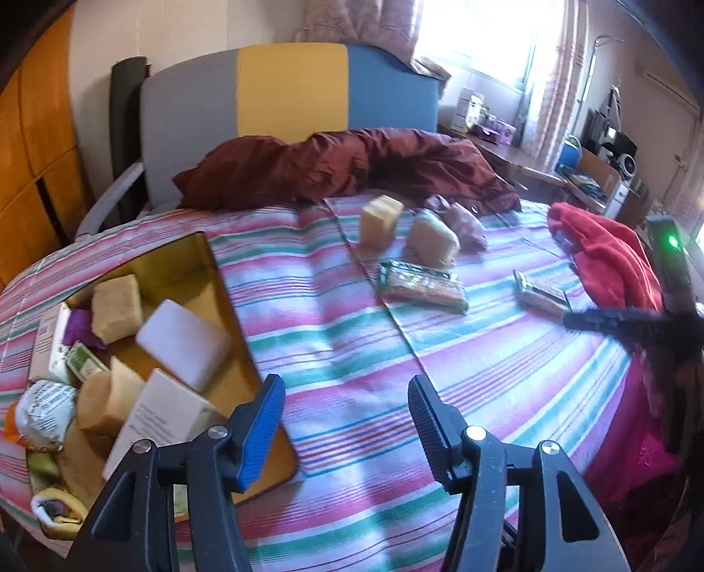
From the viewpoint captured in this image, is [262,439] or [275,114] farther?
[275,114]

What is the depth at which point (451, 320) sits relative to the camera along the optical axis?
280mm

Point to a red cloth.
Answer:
(611,260)

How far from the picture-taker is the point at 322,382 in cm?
22.6

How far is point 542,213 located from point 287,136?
817 millimetres

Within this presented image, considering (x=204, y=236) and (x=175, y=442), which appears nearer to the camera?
(x=175, y=442)

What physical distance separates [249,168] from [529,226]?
56.1 centimetres

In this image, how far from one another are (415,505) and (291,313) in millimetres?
208

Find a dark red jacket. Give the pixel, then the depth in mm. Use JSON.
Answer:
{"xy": [343, 162], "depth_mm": 372}

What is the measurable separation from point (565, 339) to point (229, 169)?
0.54 meters

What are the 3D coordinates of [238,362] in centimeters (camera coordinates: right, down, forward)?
(-9.7, 4.9, 22.8)

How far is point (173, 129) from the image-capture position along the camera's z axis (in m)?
0.63

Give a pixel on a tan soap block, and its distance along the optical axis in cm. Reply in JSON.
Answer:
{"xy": [379, 219], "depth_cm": 30.8}

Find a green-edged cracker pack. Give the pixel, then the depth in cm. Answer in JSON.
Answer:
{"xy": [424, 286], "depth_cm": 28.6}

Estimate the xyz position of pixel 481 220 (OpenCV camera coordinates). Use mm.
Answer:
(260, -168, 453)

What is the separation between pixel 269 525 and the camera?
0.14m

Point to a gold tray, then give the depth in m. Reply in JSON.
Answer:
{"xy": [198, 251], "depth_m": 0.278}

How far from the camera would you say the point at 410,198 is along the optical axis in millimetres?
448

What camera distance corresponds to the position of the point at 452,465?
0.214ft

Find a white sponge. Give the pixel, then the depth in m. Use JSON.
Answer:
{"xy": [185, 346], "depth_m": 0.201}

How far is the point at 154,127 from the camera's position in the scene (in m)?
0.59

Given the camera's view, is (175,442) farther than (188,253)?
No

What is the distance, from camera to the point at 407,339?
25.7 cm
